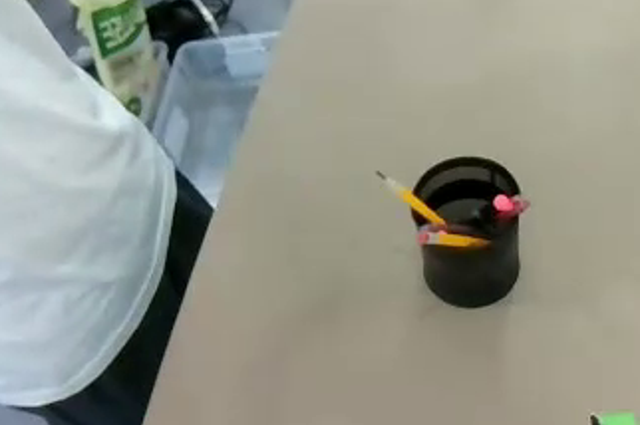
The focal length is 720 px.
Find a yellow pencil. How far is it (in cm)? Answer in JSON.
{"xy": [408, 195], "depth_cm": 53.4}
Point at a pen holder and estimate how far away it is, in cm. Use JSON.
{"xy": [466, 275], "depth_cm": 55.2}
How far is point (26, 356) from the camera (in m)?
0.673
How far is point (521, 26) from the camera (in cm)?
75.1
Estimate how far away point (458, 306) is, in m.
0.596
